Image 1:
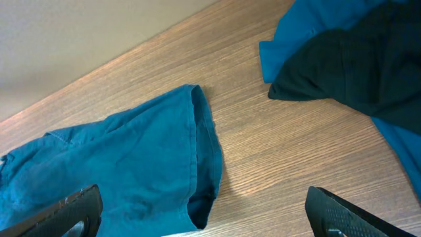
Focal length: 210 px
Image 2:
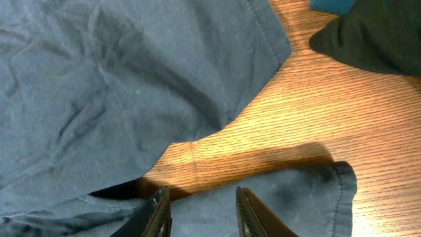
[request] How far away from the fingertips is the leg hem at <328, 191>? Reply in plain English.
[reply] roughly 11.4 centimeters
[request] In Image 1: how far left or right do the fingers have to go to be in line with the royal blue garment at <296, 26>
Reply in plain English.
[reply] My estimate is 14.9 centimeters right.
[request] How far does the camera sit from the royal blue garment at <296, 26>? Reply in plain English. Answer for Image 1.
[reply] Around 36.1 centimeters.
